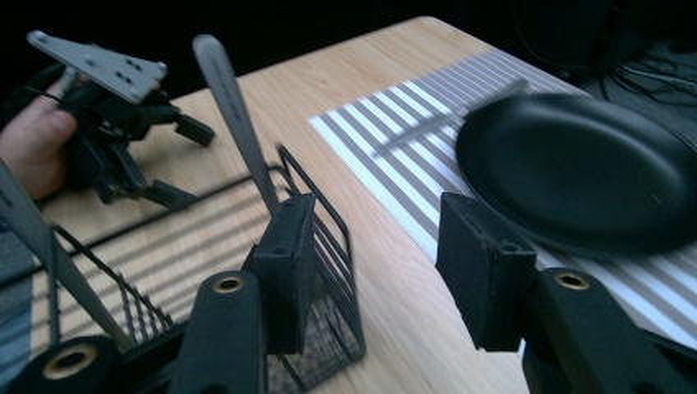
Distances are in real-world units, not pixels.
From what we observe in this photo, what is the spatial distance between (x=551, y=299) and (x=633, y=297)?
0.266 m

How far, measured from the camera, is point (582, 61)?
139.5 cm

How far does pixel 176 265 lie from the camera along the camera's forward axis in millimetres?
304

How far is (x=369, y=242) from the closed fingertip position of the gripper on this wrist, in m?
0.196

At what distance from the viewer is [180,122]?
381 mm

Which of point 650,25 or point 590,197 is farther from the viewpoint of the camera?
point 650,25

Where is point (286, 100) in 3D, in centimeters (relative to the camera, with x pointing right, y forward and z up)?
(-7.8, 45.6, 12.2)

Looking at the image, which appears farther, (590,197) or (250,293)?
(590,197)

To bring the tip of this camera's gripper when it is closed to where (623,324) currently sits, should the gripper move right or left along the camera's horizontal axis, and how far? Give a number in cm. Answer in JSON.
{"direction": "right", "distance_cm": 3.4}

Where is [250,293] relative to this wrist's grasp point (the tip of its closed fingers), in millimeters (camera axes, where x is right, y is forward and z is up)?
(-26, -50, -10)

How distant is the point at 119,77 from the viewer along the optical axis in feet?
0.906

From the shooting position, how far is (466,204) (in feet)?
0.298

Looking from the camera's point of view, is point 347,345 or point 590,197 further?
point 590,197

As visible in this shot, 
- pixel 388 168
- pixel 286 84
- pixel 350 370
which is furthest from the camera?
pixel 286 84

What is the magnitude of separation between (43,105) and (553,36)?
1618mm

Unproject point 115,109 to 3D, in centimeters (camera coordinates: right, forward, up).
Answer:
(-19.7, 30.2, 7.5)

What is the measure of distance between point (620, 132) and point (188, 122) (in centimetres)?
44.0

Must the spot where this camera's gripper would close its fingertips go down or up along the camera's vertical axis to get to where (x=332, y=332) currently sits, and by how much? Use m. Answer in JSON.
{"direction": "down", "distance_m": 0.089}

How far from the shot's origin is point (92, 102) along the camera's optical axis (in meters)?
0.284

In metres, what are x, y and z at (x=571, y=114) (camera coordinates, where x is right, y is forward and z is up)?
(0.233, 0.371, 0.086)

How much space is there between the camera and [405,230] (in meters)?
0.310

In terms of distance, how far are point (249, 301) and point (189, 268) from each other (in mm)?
271

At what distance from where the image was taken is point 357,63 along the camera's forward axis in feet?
1.667

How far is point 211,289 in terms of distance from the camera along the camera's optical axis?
0.064 meters

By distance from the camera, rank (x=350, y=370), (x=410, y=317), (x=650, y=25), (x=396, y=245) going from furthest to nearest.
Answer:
(x=650, y=25) > (x=396, y=245) > (x=410, y=317) > (x=350, y=370)

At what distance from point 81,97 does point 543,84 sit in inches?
19.12

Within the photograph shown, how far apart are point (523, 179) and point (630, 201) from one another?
86 mm
